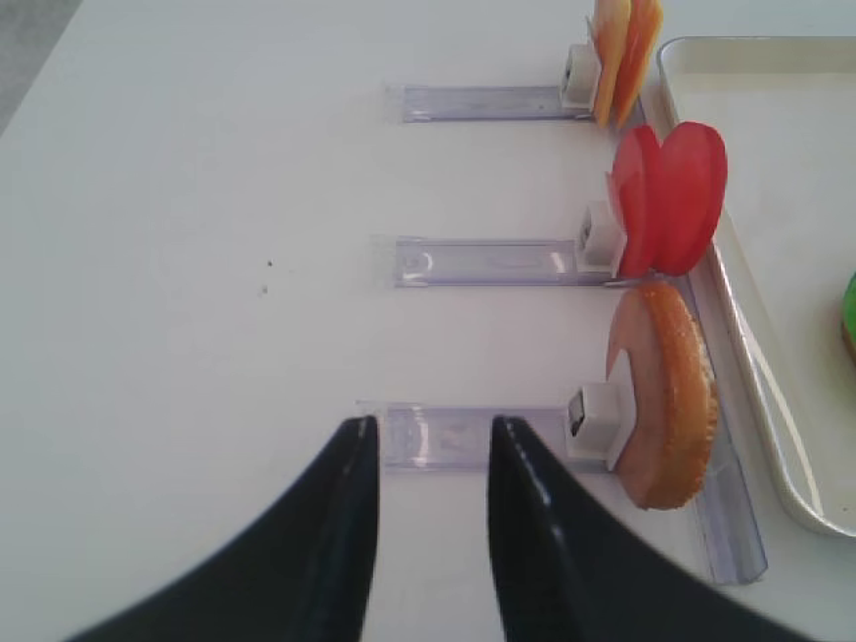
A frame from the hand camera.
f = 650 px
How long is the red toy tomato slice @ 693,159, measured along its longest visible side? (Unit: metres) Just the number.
0.078
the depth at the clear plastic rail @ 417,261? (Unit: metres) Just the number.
0.399
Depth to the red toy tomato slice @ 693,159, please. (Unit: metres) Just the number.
0.334
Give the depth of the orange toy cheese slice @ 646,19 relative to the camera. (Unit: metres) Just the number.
0.394
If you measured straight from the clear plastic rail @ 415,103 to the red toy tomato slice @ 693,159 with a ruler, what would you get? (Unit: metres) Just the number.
0.223
